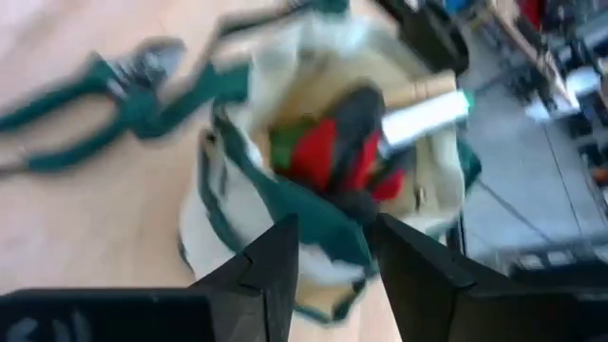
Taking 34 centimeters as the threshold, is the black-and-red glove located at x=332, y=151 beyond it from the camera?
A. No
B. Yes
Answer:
A
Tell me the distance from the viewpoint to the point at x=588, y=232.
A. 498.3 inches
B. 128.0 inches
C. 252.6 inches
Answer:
B
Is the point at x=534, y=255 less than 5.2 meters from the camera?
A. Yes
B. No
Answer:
A
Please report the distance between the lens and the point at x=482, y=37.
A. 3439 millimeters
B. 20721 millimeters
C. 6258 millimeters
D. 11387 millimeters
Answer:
A
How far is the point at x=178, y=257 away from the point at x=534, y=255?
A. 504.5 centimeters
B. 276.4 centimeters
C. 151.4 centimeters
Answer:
B
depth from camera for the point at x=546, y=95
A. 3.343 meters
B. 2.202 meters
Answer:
A
